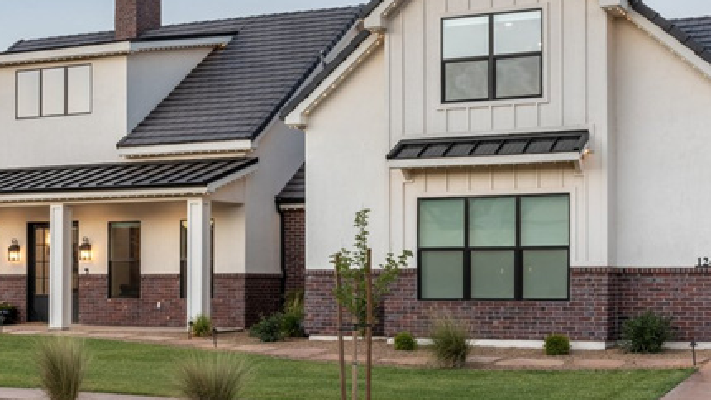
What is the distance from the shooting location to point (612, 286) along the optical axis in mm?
22666

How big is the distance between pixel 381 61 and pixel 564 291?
5.98 metres

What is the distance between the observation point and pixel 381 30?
24.2m

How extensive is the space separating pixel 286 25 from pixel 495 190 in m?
12.1

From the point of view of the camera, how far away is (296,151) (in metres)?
30.9

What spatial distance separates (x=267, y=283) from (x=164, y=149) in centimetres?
413

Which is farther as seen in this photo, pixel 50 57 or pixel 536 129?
pixel 50 57

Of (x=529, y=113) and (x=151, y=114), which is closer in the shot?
(x=529, y=113)

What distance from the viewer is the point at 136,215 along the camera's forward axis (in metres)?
30.1

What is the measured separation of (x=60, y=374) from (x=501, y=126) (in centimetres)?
1033

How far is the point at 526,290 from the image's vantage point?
23.0m

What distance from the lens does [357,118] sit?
24.9 m

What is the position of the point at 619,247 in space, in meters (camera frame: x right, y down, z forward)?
(4.87, 0.87, 22.98)

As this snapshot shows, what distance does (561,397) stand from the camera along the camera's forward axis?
55.2 ft

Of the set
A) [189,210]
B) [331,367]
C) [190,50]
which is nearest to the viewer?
[331,367]

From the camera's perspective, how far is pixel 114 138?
30733mm

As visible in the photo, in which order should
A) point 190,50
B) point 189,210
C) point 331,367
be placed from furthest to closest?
point 190,50 → point 189,210 → point 331,367

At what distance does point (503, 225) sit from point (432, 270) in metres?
1.65

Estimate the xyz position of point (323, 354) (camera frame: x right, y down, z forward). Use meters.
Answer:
(-0.61, 2.87, 22.73)

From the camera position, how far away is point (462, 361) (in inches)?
810

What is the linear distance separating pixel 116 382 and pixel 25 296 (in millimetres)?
12624

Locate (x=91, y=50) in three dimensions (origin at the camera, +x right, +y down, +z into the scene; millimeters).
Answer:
(-6690, -3795, 30677)
